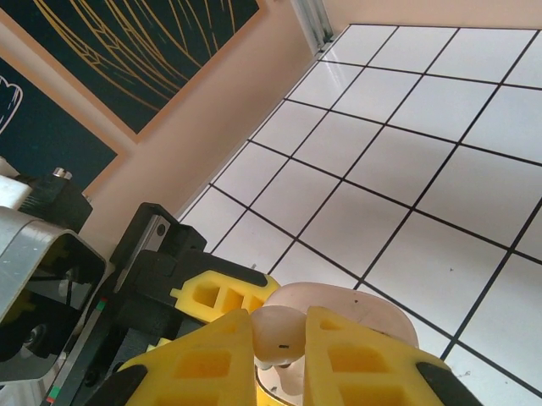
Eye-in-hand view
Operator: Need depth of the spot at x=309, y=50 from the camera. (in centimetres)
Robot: 69.0cm
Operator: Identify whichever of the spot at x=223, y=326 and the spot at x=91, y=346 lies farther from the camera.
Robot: the spot at x=91, y=346
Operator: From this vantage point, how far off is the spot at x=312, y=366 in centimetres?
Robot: 6.2cm
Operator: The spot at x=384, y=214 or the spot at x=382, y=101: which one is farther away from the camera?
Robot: the spot at x=382, y=101
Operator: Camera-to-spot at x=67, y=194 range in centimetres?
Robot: 10.7cm
